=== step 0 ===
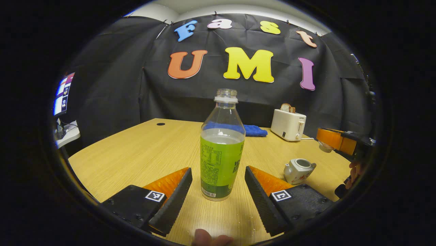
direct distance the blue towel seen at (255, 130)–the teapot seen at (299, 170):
37.5cm
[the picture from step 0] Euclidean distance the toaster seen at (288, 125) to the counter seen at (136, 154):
62.0cm
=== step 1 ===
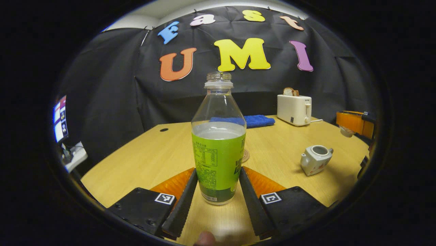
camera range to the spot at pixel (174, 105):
66.7cm
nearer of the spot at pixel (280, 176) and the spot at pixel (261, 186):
the spot at pixel (261, 186)
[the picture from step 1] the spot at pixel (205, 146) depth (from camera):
9.9cm
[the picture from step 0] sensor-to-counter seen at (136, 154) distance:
24.6cm
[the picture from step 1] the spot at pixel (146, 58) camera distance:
57.9cm
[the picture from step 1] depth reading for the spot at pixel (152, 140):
41.4cm
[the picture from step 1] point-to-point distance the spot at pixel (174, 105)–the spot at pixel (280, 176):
69.4cm
